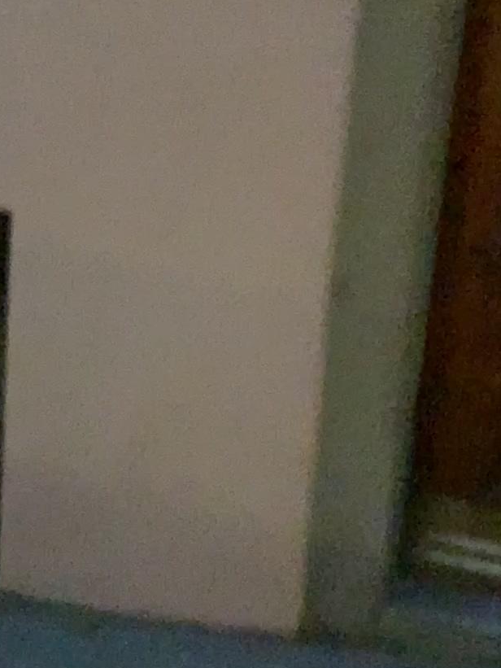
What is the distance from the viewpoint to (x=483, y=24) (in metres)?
2.86

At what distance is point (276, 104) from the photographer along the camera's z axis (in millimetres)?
2841

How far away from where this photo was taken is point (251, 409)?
2.99m

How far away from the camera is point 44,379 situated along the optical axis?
3.15 m

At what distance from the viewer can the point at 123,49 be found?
292 centimetres

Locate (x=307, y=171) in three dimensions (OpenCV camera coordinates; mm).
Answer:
(121, -351, 2842)

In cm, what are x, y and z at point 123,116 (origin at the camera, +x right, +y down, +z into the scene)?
(-29, -49, 295)

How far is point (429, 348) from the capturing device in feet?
9.81

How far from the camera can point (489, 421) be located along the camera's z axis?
3.02 metres

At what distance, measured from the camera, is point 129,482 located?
10.3 feet

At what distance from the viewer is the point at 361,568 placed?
2.98 metres

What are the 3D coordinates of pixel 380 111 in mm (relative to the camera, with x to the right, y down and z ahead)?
(269, -465, 2745)
